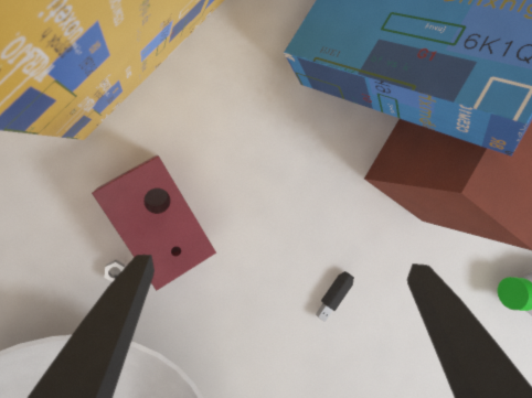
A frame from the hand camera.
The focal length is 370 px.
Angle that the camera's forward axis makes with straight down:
20°
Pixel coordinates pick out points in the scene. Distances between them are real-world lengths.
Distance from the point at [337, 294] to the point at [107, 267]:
7.1 inches
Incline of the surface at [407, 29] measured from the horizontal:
48°
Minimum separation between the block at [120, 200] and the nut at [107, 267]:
0.5 inches
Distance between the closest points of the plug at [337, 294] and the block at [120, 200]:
4.4 inches
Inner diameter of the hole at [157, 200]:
0.7 inches
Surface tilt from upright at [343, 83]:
0°
